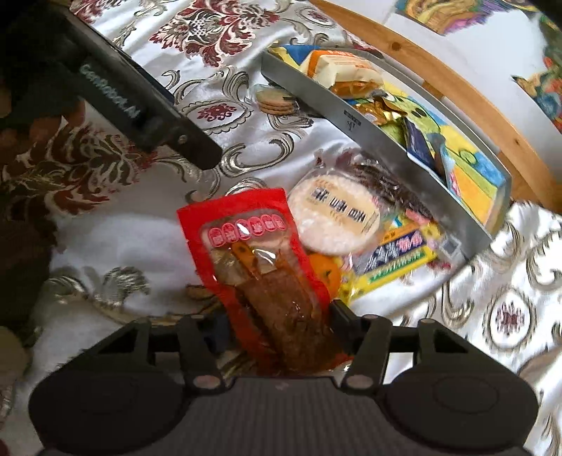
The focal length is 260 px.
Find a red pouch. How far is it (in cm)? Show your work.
Position in the image: (250, 259)
Edges: (222, 302), (310, 264)
Apparent size = √((310 - 222)² + (302 - 264)²) = 96 px
Physical size ≈ 4.9 cm
Depth = focal length × physical size / apparent size = 260 × 4.9 / 96 = 13.3 cm
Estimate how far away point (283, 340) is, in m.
0.117
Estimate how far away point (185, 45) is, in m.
0.250
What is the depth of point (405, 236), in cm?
19.9
